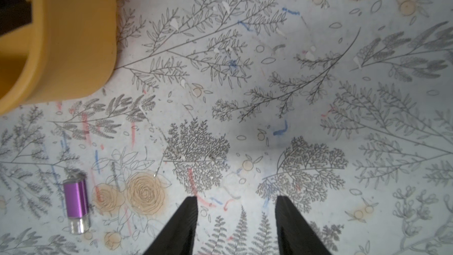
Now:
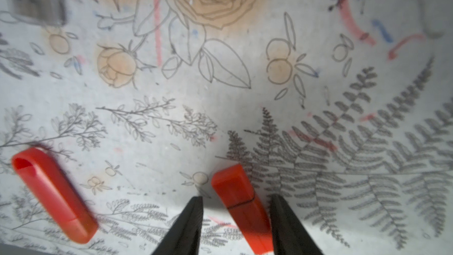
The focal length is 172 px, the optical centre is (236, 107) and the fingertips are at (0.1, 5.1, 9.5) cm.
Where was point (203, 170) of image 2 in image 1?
out of view
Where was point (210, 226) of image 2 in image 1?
out of view
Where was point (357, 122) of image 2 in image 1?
[226, 241]
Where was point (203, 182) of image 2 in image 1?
out of view
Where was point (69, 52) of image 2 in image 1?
[92, 238]
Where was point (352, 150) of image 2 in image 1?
out of view
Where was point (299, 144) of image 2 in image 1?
out of view
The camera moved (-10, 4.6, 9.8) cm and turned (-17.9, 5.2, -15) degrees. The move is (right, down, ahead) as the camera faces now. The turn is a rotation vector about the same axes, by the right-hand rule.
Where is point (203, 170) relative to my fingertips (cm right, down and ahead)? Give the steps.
Match in image 1: out of view, so can't triangulate
Depth by eye: about 9.3 cm
Right of the camera: about -1.7 cm
Down from the camera: about 3.2 cm
Offset = (right, down, depth) - fingertips = (-1.7, 3.2, 9.3) - (0.1, 5.1, 9.5) = (-1.8, -1.9, -0.2) cm
Would the fingertips close on that exact spot? maybe
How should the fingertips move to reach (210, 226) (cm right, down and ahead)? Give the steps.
Match in image 1: out of view, so can't triangulate
Depth by eye: about 10.6 cm
Right of the camera: about -1.6 cm
Down from the camera: about 6.8 cm
Offset = (right, down, depth) - fingertips = (-1.6, 6.8, 10.6) - (0.1, 5.1, 9.5) = (-1.7, 1.7, 1.1) cm
Would the fingertips close on that exact spot? no
